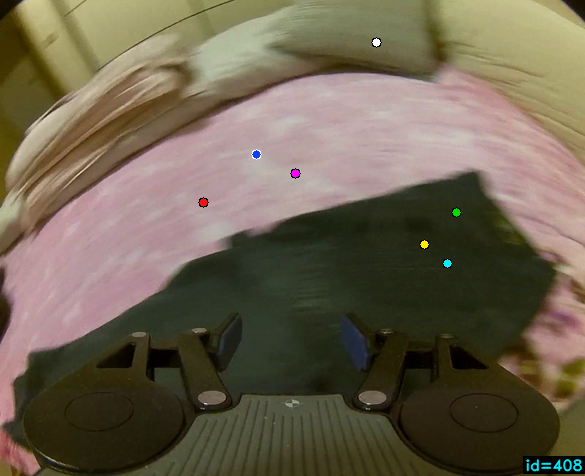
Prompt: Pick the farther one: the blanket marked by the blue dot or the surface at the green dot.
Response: The blanket marked by the blue dot.

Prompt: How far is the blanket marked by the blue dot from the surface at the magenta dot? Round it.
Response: 10 centimeters.

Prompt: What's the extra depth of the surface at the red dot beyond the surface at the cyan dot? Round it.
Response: 21 centimeters.

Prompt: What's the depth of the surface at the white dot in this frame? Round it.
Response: 48 centimeters.

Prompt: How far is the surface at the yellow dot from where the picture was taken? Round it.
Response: 25 centimeters.

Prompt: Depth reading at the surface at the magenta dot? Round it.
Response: 41 centimeters.

